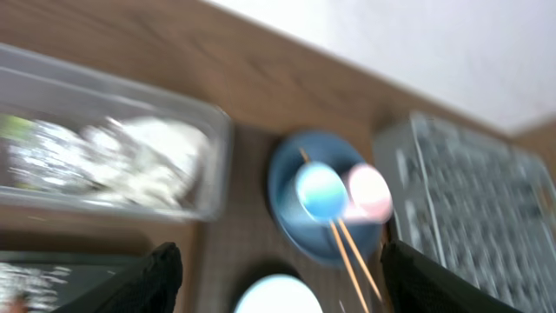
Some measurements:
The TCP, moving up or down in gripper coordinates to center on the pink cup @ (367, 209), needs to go 17.1 centimeters down.
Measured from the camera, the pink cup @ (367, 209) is 40.2 centimeters away.
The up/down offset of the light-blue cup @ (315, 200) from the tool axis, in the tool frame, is 15.0 centimeters down.
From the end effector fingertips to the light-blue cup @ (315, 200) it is 29.4 centimeters.
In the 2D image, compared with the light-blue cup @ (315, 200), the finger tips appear lower.
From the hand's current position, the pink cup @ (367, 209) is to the right.
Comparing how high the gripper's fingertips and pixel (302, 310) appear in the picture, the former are higher.
